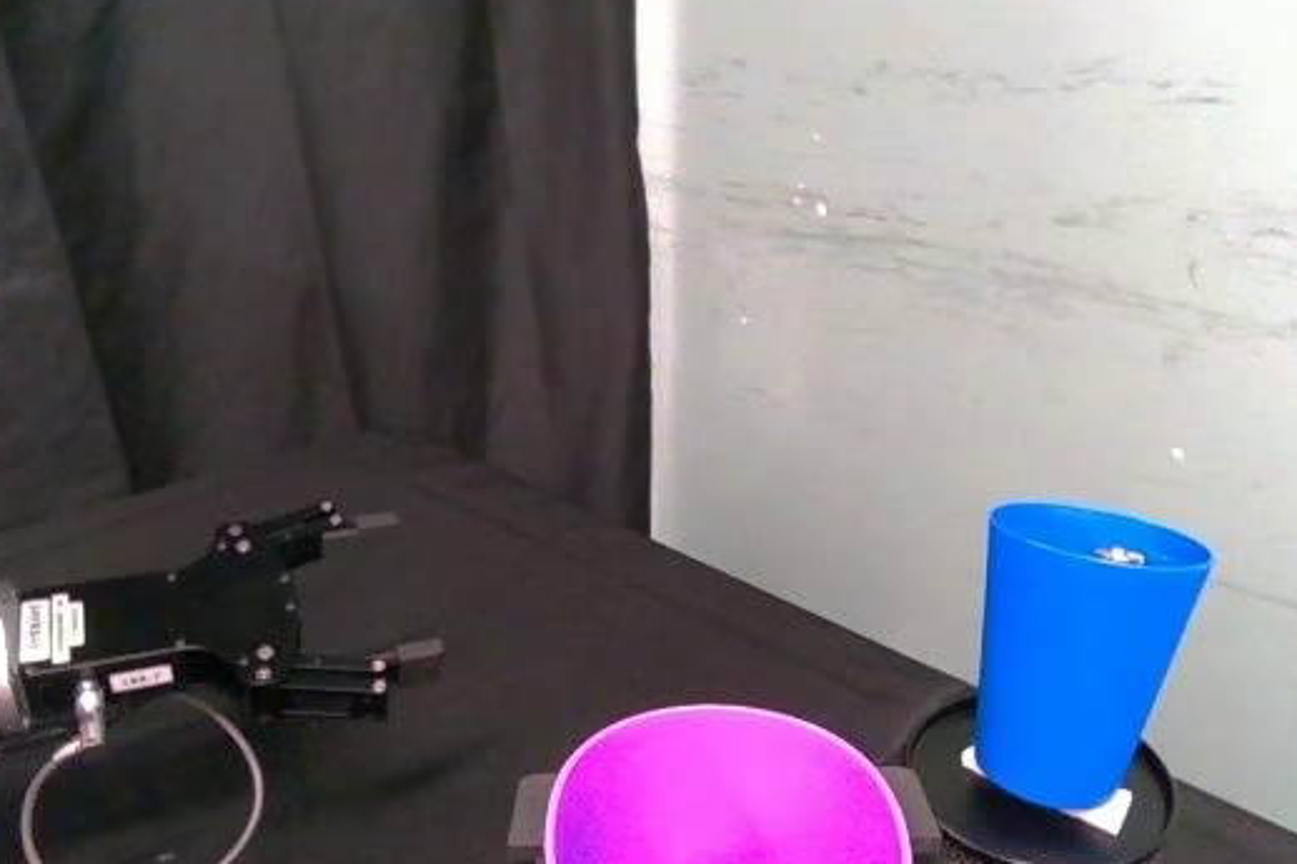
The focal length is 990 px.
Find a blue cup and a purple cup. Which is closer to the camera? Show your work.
Blue cup: pixel (1092, 589), depth ≈ 27.0 cm
Purple cup: pixel (727, 845), depth ≈ 16.7 cm
Compare the depths: 16.7 < 27.0
Closer: purple cup
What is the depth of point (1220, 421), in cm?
67.4
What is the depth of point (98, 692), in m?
0.357
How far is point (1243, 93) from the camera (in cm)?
60.4
